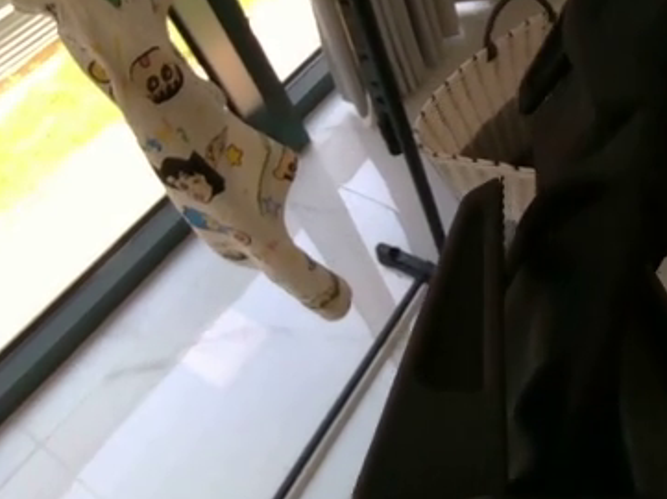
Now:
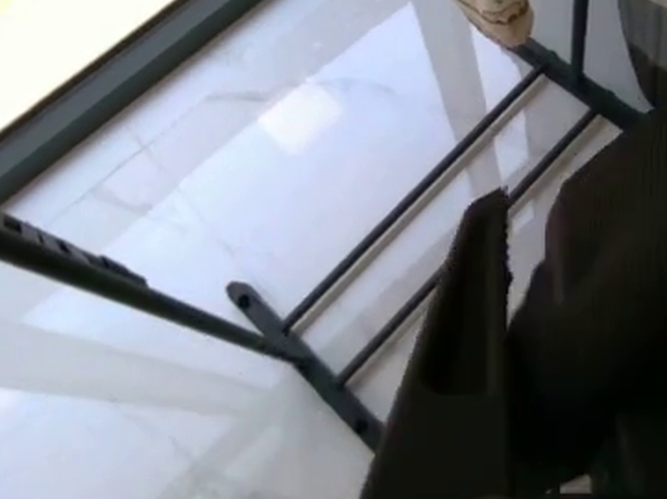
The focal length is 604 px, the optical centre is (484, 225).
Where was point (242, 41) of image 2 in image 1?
[137, 313]
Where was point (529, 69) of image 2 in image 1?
[412, 281]
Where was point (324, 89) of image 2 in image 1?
[224, 341]
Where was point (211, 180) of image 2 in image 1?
[115, 462]
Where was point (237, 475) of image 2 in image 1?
out of view
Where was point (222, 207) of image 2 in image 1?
[129, 490]
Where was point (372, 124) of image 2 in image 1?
[273, 367]
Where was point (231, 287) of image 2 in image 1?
out of view
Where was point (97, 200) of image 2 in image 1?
out of view
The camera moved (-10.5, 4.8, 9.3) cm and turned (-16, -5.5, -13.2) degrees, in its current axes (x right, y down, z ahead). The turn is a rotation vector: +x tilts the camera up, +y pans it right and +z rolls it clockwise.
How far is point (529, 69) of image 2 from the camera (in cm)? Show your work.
In image 1: (412, 281)
Lens distortion: small
With the camera's turn undone = (412, 281) rotated by (16, 5.5, 13.2) degrees = (478, 101)
Shift in x = 478 - 529 = -51 px
Pixels from centre = 478 - 484 = -6 px
Depth = (focal length * move right - pixels from centre * move ahead) / shift = (604 * (-10.5) - (-6) * 9.3) / (-51) = (-6342 - (-55.8)) / (-51) = -6286.2 / (-51) = 123.3 cm
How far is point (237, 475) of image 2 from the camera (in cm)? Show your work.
In image 1: out of view, so can't triangulate
Depth by eye ≈ 95.8 cm
